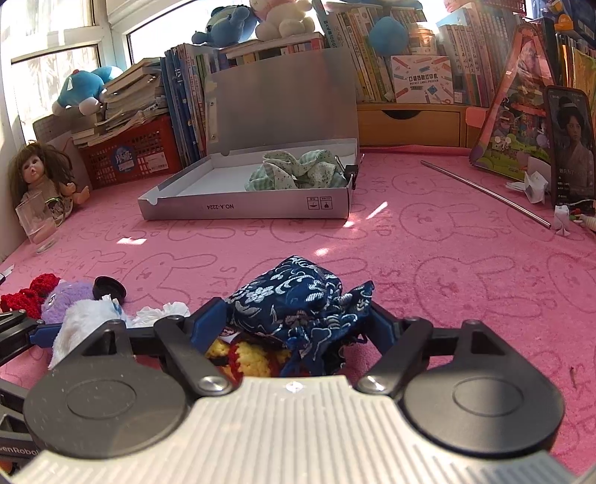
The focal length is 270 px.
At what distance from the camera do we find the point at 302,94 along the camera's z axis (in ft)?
1.553

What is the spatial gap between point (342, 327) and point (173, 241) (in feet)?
0.849

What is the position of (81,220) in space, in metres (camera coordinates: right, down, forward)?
(-0.452, -0.035, 0.460)

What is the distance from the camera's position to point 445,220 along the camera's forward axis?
26.2 cm

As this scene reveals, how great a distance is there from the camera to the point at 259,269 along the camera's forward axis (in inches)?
9.45

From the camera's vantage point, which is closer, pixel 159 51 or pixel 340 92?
pixel 340 92

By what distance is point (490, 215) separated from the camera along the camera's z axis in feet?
0.839

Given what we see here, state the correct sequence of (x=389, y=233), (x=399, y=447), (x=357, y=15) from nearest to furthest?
(x=399, y=447) → (x=389, y=233) → (x=357, y=15)

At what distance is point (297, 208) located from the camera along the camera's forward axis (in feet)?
0.980

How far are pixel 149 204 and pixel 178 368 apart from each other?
13.68 inches

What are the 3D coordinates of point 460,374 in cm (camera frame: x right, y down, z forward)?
(4.0, 3.3, 5.2)

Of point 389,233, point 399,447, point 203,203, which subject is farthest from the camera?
point 203,203

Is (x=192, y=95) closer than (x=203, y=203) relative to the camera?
No

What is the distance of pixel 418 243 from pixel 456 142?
34.1cm

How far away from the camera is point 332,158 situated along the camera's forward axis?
32.7 cm

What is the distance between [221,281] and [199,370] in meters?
0.175

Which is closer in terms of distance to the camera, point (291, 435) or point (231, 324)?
point (291, 435)

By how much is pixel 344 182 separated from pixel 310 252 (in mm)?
107

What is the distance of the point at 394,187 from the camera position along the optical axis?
34.5 cm

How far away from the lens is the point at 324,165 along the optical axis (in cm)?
31.4

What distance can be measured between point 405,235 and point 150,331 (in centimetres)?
23.3

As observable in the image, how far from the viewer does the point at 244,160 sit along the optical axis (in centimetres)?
52.3

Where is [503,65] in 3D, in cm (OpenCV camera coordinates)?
(42.8, -35.1, 36.0)
